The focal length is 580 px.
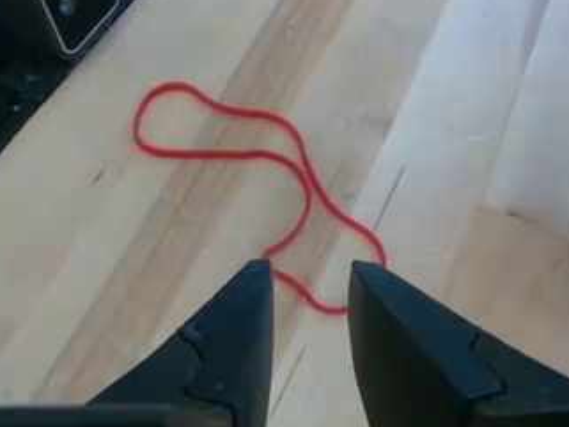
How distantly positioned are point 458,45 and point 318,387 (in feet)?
0.58

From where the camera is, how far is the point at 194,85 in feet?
0.84

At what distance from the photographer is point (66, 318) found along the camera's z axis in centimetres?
20.6

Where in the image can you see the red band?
(224, 155)

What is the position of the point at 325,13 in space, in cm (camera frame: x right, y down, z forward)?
(2.0, -9.9, 28.4)

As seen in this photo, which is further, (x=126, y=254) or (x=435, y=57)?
(x=435, y=57)

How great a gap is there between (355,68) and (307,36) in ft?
0.10

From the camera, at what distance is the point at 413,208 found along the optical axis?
235mm

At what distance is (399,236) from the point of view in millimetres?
229

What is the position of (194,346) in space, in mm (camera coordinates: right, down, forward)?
(-11, 16, 71)

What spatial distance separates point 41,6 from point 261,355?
0.20m

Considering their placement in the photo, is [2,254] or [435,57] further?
[435,57]

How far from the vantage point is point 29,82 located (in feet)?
0.82

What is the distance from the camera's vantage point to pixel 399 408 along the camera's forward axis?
82mm

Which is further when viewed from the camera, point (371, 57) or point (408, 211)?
point (371, 57)

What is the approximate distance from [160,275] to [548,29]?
224mm

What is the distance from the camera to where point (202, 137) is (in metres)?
0.24

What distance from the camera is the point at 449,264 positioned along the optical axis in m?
0.23
